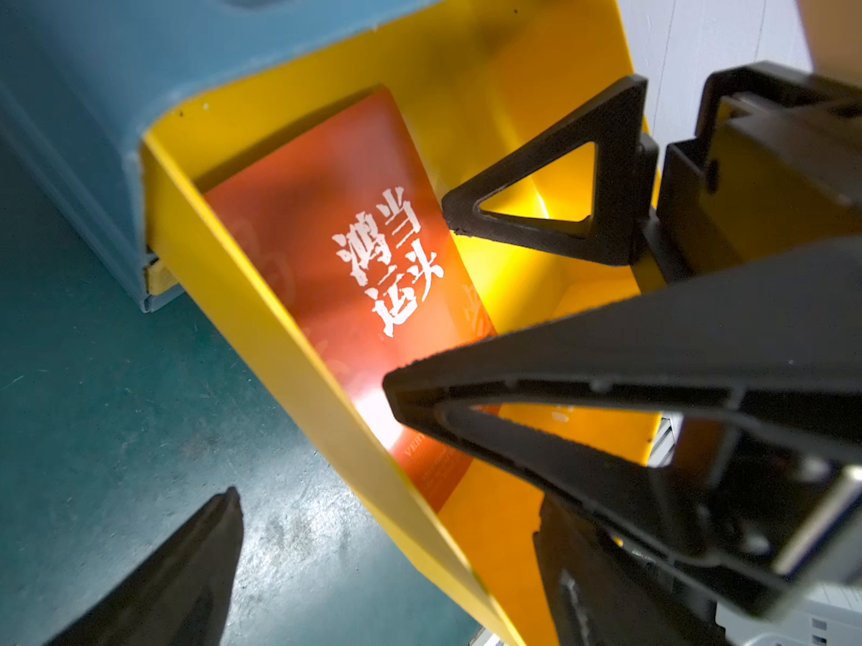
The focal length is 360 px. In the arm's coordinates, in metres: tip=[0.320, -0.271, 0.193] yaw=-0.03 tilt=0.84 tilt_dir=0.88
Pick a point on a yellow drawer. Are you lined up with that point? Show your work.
Yellow drawer: at (488, 68)
Where the gripper would land if lowered vertically: (238, 436)
Gap right in the image ≈ 0.083 m
Gap up in the image ≈ 0.191 m
Image right, in the arm's axes = (cos(yaw), sin(yaw)) = (cos(-0.03), sin(-0.03)) = (1.000, -0.030)
Image up, in the arm's axes = (-sin(yaw), cos(yaw)) = (0.030, 1.000)
Move = gap right × image right + gap up × image up = 0.083 × (1.000, -0.030) + 0.191 × (0.030, 1.000) = (0.089, 0.189) m
Target = tip + move = (0.320, -0.271) + (0.089, 0.189) = (0.409, -0.082) m
Distance to move = √(0.089² + 0.189²) = 0.209 m
Lined up (within 0.02 m)? 0.209 ≥ 0.02, so no
